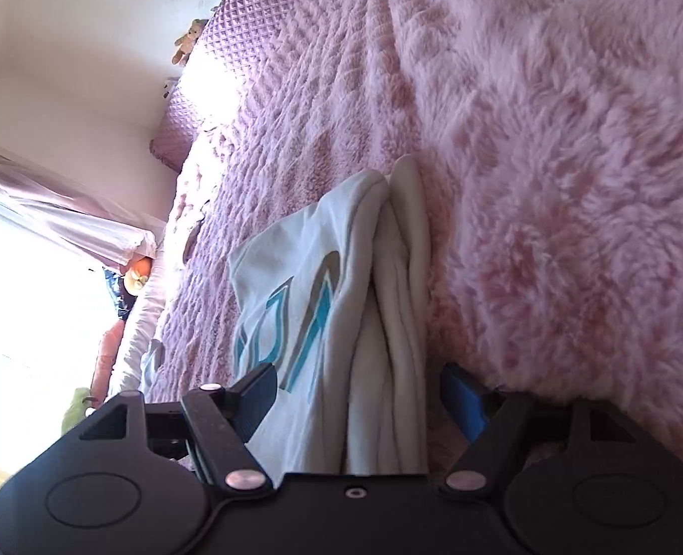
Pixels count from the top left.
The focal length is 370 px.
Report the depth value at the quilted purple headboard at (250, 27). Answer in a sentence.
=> It's roughly 1.51 m from the lens.
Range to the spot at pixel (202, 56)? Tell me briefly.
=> About 1.64 m.
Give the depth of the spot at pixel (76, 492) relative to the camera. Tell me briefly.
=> About 0.04 m from the camera.
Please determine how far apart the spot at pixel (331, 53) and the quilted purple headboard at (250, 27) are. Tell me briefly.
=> Roughly 1.27 m.
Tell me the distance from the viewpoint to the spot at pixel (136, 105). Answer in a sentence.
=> The depth is 2.05 m.
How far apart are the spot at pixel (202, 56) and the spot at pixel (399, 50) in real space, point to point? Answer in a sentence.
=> My estimate is 1.85 m.
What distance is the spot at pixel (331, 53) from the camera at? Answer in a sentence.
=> The spot at pixel (331, 53) sits about 0.63 m away.
